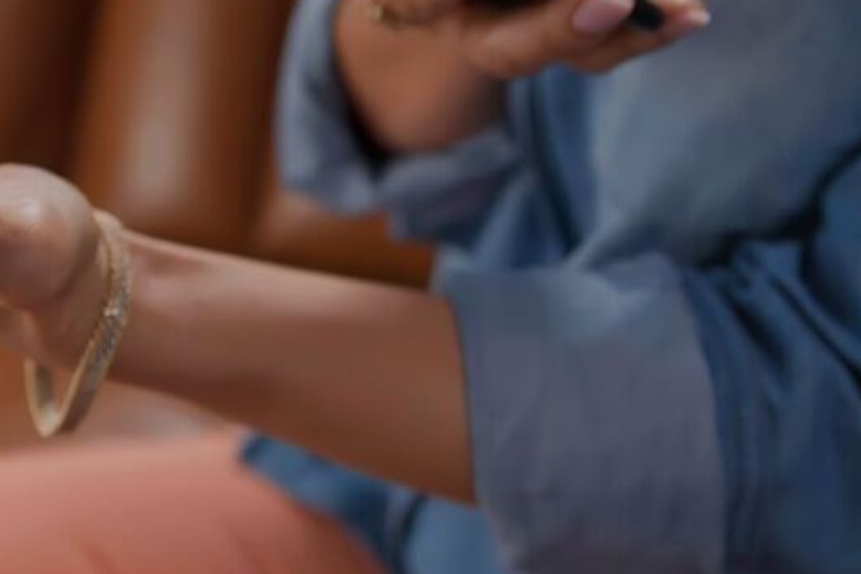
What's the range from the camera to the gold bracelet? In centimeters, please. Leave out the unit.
64.0
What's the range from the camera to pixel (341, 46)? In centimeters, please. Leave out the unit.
81.8
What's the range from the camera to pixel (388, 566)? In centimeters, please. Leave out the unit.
81.3
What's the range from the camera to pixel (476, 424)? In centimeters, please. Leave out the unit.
67.3
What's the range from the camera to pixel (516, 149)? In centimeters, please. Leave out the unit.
79.6
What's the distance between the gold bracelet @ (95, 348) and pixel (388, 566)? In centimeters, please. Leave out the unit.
20.4
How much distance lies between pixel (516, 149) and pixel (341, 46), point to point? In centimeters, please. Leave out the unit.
6.0
